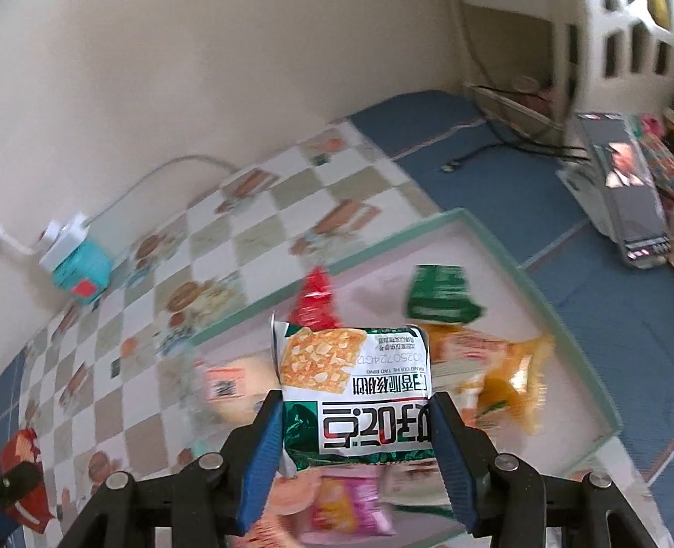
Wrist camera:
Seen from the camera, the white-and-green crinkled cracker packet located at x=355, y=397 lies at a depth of 4 in.
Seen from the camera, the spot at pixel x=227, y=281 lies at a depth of 14 in.
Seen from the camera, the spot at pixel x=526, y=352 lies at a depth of 7 in.
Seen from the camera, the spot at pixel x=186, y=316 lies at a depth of 14 in.
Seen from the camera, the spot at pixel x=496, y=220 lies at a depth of 12 in.
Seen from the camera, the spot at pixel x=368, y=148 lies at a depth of 17 in.
